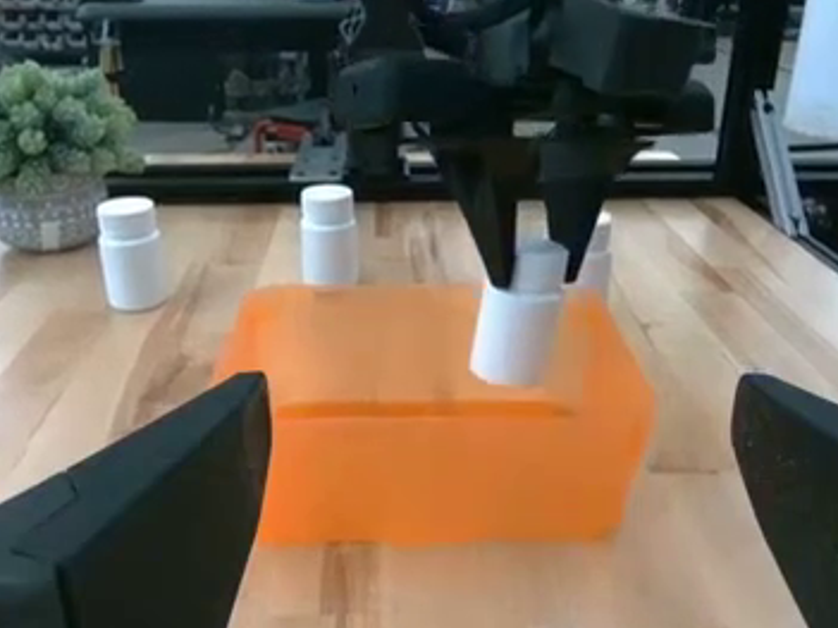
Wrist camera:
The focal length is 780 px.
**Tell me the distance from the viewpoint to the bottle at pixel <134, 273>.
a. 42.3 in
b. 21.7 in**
b

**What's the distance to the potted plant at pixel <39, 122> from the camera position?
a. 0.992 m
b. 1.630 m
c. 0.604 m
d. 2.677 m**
c

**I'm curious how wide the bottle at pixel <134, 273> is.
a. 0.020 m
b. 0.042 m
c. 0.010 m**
b

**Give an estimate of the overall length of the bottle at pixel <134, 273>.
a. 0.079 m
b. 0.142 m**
a

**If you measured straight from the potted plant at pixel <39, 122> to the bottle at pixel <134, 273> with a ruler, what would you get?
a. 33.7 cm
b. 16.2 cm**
b

